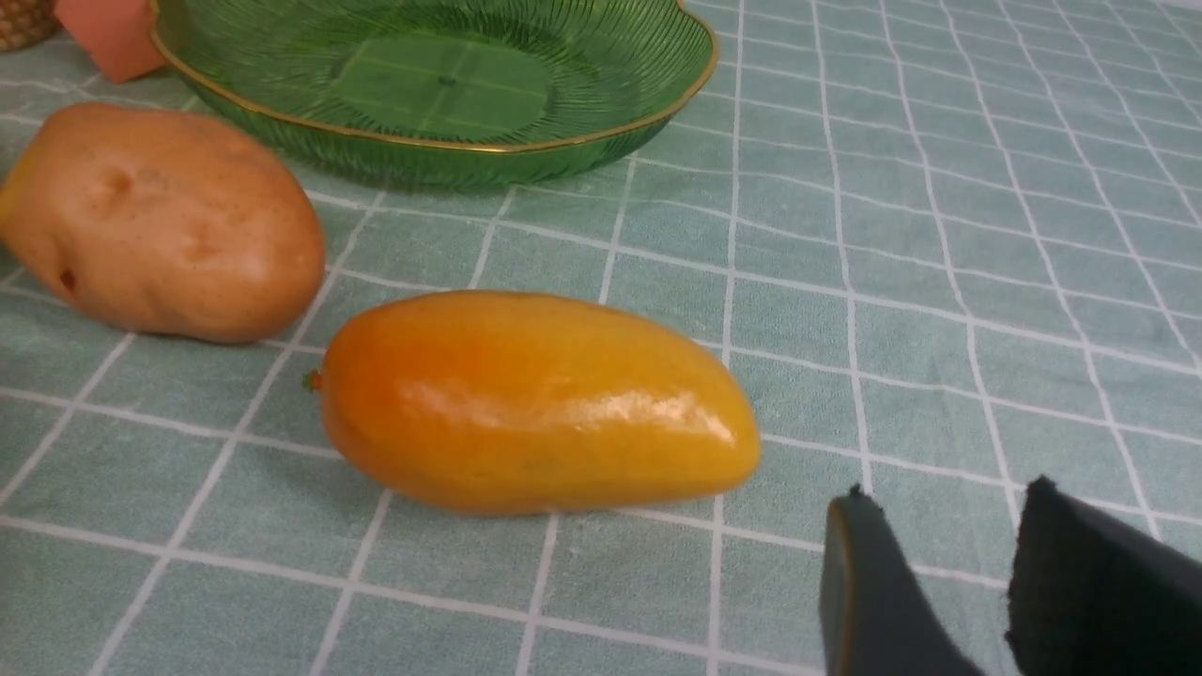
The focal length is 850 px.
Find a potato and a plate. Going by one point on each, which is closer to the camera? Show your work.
Potato: pixel (161, 223), depth ≈ 23.7 cm
Plate: pixel (415, 92), depth ≈ 40.4 cm
Comparison: 23.7 < 40.4
Answer: potato
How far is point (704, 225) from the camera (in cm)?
35.8
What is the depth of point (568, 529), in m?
0.243
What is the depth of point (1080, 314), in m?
0.351
